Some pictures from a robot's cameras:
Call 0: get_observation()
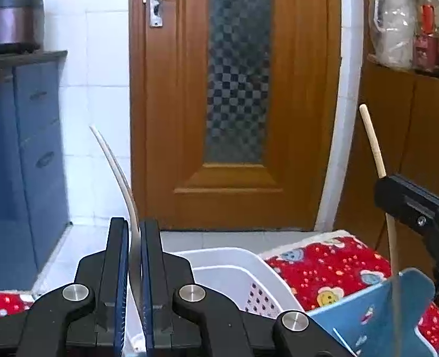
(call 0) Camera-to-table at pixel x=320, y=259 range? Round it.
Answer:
That's 40 cm.
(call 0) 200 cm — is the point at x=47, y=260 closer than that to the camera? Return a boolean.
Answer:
True
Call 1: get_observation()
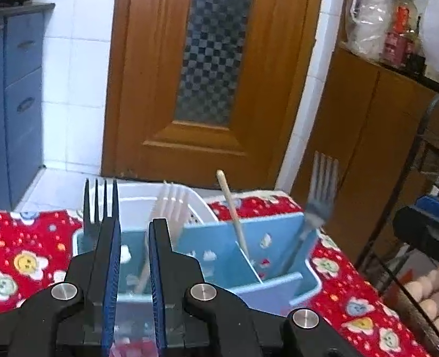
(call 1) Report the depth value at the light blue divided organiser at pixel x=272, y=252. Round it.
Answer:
29 cm.
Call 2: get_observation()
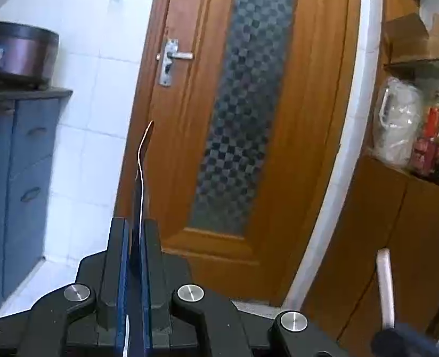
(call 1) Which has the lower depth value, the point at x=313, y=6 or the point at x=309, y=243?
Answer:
The point at x=309, y=243 is nearer the lens.
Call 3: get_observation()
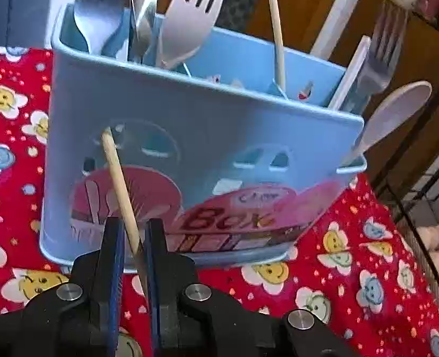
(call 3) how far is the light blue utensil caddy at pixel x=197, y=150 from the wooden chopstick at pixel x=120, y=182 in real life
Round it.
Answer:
3 cm or so.
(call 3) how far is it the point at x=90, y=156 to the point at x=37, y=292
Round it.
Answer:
Approximately 9 cm.
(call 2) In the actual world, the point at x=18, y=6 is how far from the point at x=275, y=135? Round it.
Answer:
About 120 cm, straight-line.
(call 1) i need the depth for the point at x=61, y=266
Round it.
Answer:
Maybe 33 cm.
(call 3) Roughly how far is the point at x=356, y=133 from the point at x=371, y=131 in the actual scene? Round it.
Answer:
It's about 3 cm.
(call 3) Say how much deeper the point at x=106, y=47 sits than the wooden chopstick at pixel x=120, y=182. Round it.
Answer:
3 cm.
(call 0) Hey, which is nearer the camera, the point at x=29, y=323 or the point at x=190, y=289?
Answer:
The point at x=29, y=323 sits closer.
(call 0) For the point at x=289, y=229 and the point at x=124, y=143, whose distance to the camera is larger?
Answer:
Probably the point at x=289, y=229.
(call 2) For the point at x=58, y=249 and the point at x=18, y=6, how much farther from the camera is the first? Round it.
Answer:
The point at x=58, y=249 is 31 cm farther back.
